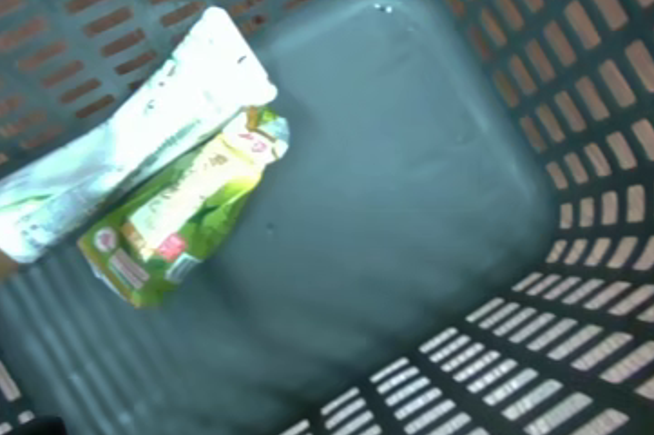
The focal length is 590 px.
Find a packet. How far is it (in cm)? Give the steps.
Position in the image: (158, 234)
Endpoints: (105, 280), (287, 134)
Apparent size = sqrt((287 - 105)^2 + (280 - 134)^2) = 233 px
Physical size ≈ 13.5 cm
Distance = focal length * physical size / apparent size = 590 * 13.5 / 233 = 34.2 cm
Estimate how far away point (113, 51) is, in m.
0.319
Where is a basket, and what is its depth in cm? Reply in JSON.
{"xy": [589, 234], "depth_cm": 35.9}
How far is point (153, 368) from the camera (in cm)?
37.7
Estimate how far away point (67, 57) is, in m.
0.303
